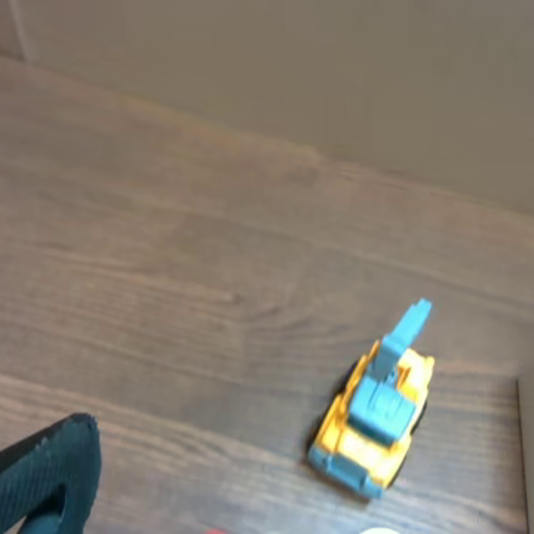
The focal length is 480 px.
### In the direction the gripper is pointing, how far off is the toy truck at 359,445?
15.3 centimeters

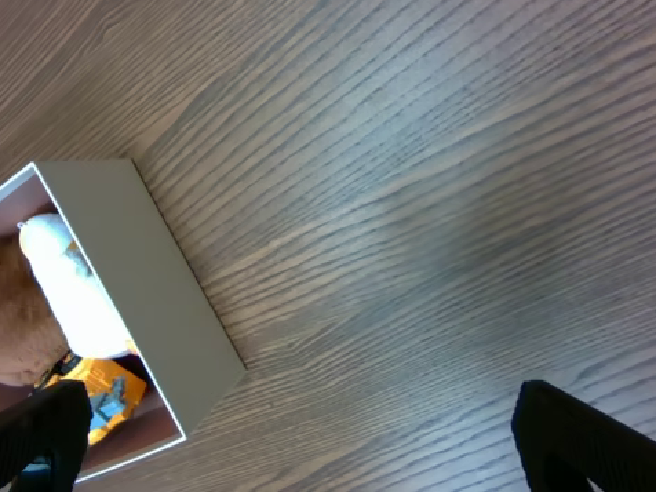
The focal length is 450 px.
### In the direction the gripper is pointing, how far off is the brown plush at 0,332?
19.0 centimeters

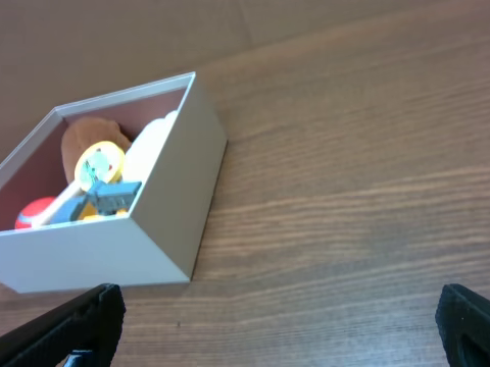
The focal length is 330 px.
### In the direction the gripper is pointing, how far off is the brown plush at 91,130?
26.8 centimeters

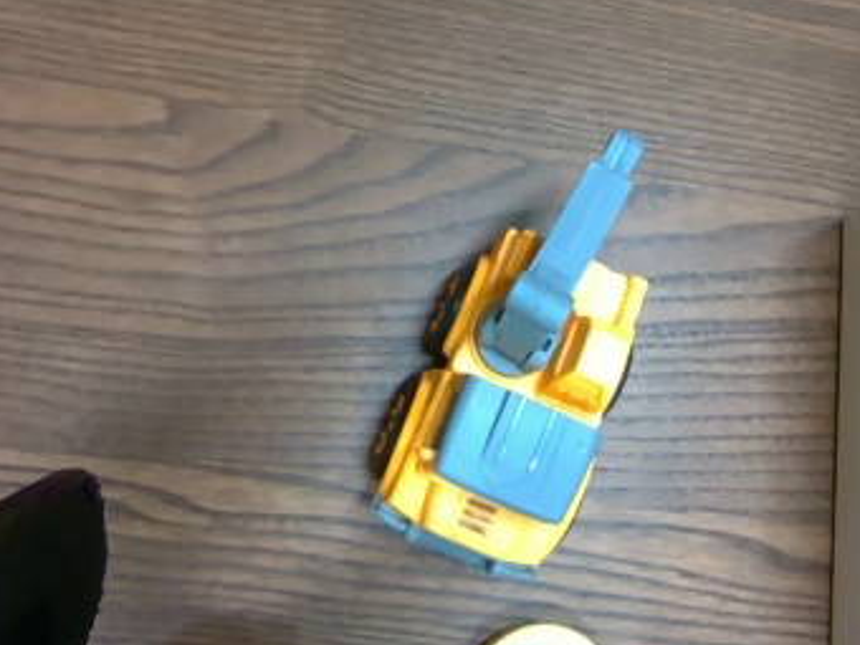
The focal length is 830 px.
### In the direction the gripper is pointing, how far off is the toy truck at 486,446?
9.6 centimeters

